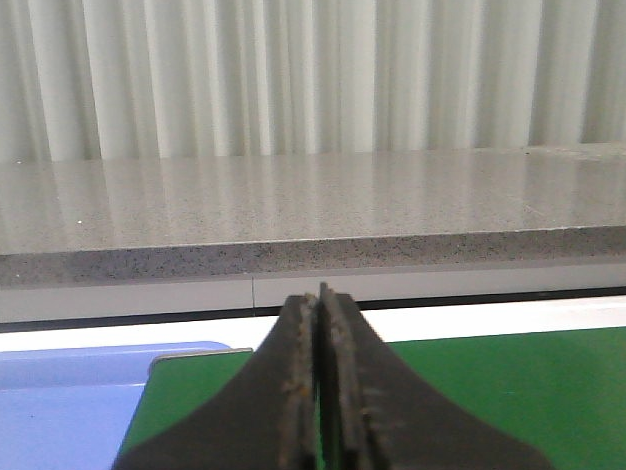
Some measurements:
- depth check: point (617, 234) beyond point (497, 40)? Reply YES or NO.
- NO
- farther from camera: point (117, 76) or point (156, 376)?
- point (117, 76)
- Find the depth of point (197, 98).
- 42.1 inches
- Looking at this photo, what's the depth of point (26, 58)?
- 41.4 inches
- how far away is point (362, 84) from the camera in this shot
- 40.3 inches
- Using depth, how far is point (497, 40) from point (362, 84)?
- 11.7 inches
